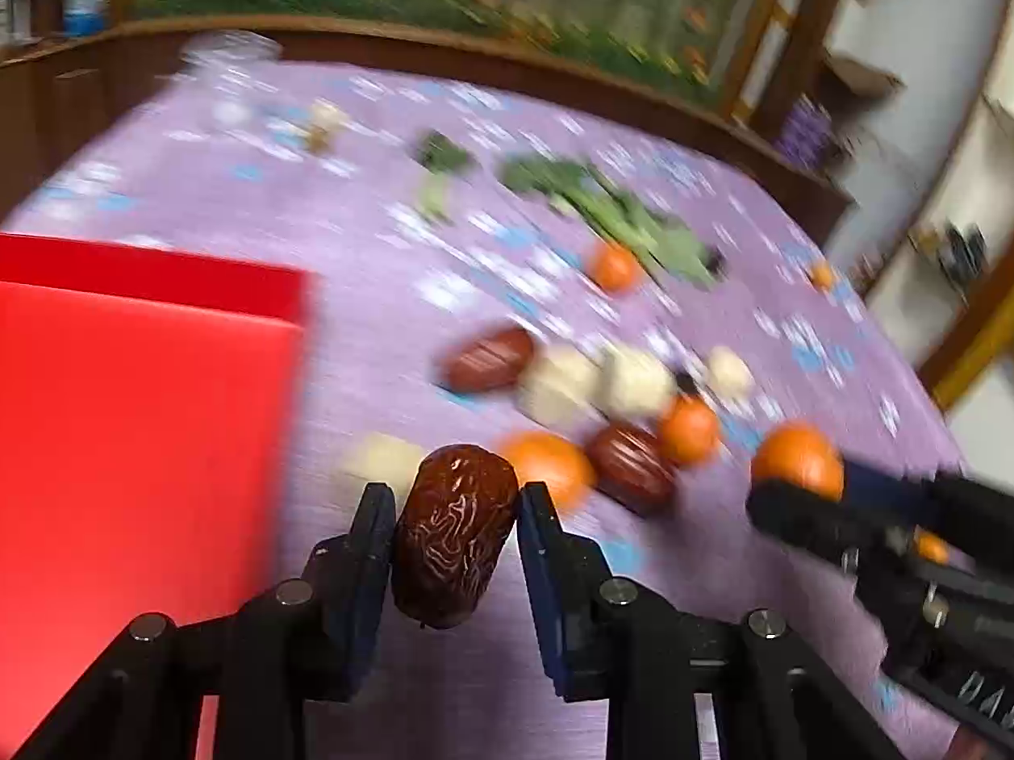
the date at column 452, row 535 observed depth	0.11 metres
